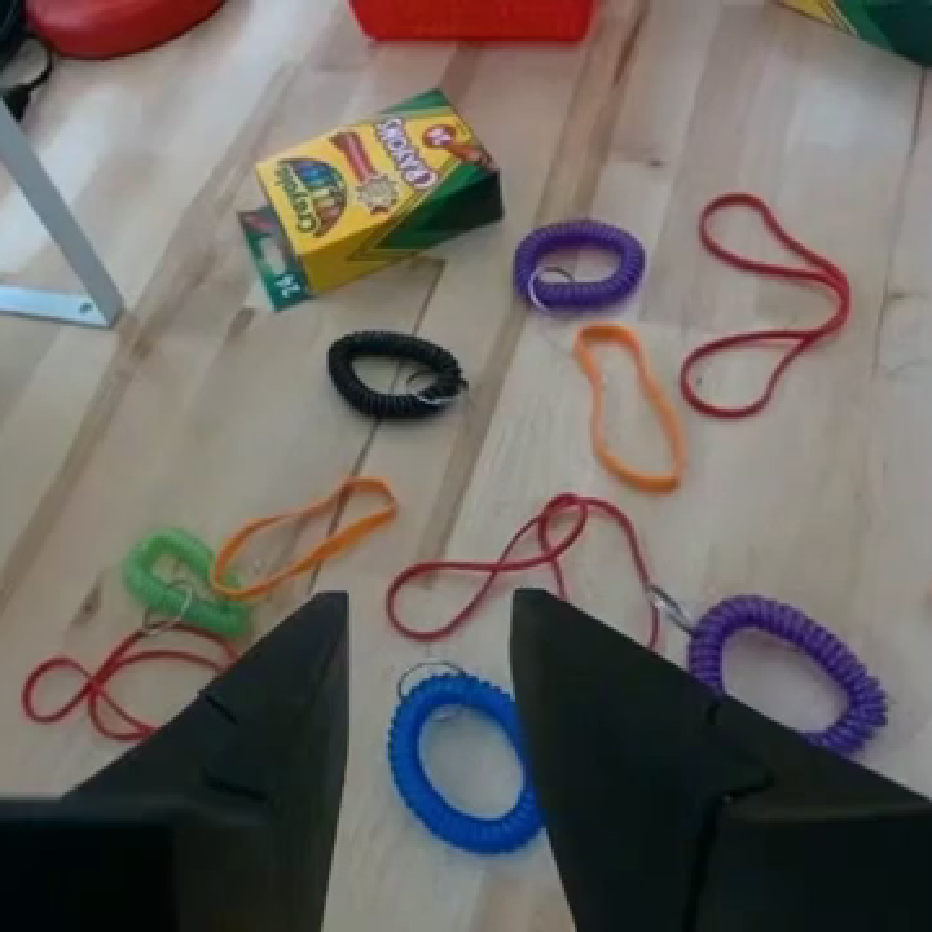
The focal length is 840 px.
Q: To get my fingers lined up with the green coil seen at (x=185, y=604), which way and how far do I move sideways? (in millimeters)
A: To line the gripper up with the green coil seen at (x=185, y=604), it needs to move 75 mm to the left.
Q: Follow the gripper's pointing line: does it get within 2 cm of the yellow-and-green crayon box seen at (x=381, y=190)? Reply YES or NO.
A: NO
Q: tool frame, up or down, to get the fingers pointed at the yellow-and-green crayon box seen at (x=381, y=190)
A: To aim directly at the yellow-and-green crayon box seen at (x=381, y=190), the end effector must shift, in its own frame, up.
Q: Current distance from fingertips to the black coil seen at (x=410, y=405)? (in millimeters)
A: Measured at the fingertips, my distance to the black coil seen at (x=410, y=405) is 232 mm.
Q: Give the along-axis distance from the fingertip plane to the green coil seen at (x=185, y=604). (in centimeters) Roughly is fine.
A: The fingertips would draw level with the green coil seen at (x=185, y=604) after a forward move of 18 cm.
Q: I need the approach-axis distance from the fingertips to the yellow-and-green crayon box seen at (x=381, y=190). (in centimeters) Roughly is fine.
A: The gripper's remaining advance to be level with the yellow-and-green crayon box seen at (x=381, y=190) is 30 cm.
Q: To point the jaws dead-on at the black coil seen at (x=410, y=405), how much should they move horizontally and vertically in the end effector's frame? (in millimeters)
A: To line the gripper up with the black coil seen at (x=410, y=405) in its own frame, it should move 10 mm to the right and 34 mm down.
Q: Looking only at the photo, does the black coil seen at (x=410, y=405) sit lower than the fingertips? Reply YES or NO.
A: NO.
